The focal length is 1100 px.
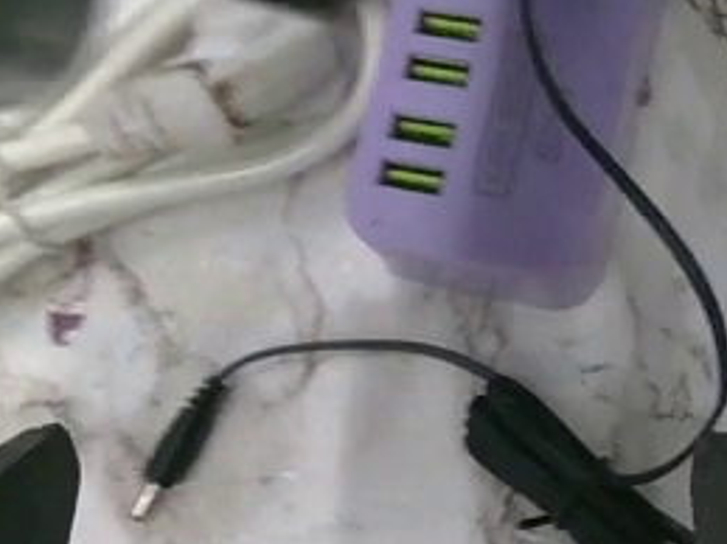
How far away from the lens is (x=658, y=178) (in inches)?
9.05

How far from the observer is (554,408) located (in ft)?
0.74

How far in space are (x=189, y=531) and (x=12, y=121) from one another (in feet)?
0.32

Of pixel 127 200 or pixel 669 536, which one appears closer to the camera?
pixel 669 536

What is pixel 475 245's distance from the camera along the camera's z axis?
20.7 centimetres

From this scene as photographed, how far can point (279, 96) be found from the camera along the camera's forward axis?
220 mm

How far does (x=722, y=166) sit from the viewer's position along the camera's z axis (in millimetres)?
227

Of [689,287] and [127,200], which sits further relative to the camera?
[127,200]

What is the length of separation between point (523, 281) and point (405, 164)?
32 millimetres

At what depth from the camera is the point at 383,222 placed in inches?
8.37

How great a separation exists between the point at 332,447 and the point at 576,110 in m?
0.09

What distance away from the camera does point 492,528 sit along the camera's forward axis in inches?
8.85

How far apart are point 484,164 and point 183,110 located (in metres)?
0.06

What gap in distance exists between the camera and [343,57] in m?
0.23

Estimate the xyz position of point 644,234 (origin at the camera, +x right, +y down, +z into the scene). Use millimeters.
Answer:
(59, -8, 228)

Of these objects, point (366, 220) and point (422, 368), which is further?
point (422, 368)

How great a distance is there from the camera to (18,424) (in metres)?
0.26

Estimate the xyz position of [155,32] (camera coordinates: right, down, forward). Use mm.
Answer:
(-44, -51, 241)

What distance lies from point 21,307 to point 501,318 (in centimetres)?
11.5

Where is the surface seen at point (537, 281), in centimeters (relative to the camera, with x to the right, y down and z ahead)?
(3.3, 0.2, 20.6)
